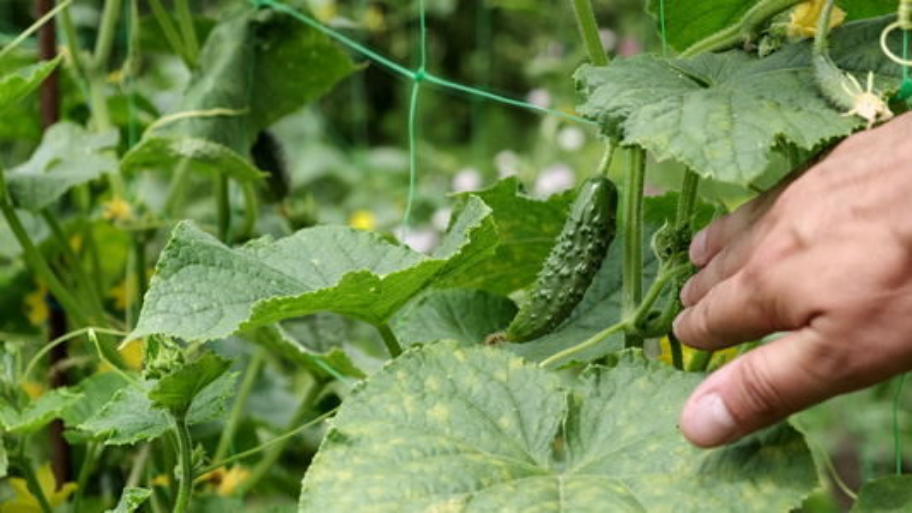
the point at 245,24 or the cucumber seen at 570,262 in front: cucumber seen at 570,262
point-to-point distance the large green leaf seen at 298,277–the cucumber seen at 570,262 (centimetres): 13.4
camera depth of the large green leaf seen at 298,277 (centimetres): 72.9
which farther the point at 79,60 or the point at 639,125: point at 79,60
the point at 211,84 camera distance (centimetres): 96.8
